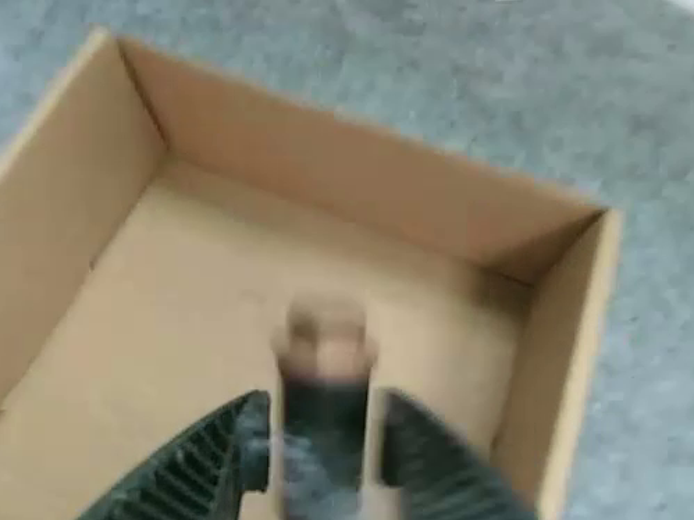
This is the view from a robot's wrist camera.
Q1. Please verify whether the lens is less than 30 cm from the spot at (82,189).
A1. Yes.

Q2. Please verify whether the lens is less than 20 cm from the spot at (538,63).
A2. No.

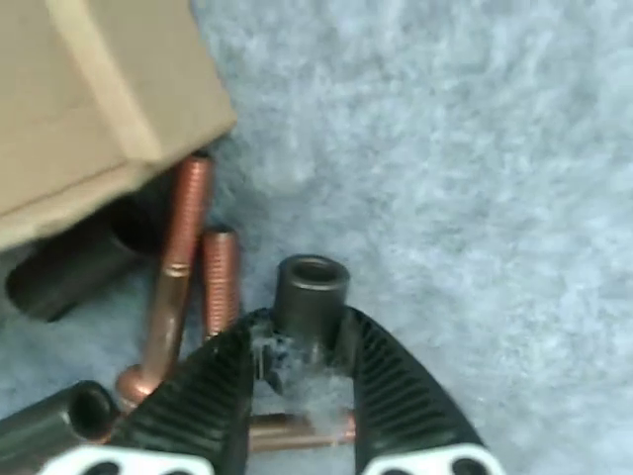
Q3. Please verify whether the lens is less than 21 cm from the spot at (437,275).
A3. Yes.

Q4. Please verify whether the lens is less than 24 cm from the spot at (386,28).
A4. Yes.

